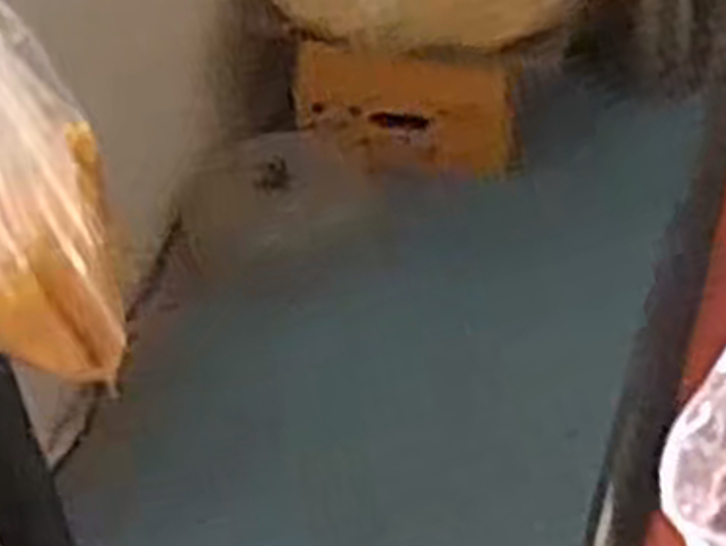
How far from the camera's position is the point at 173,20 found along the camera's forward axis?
6.125ft

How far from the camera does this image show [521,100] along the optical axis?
183.7cm

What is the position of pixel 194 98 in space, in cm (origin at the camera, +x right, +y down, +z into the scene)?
(-20.9, -21.7, 188.5)

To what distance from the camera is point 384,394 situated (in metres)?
1.885

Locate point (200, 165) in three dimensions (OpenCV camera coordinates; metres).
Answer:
(-0.203, -0.135, 1.895)

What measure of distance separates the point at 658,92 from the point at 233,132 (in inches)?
21.31

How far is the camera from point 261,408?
1.902 m

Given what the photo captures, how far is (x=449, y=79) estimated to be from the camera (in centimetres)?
183.3

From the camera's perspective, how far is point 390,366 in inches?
74.29

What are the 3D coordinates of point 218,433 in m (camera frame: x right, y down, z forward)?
(-0.182, 0.202, 1.899)

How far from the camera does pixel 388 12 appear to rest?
1770 mm

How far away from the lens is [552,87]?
72.70 inches

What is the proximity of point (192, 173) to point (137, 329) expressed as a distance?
20.7 cm

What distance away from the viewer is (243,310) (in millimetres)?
1908

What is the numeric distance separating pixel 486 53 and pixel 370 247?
0.285m

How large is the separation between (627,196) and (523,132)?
0.162 m

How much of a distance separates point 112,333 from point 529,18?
127.6cm

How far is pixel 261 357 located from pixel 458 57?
17.78 inches
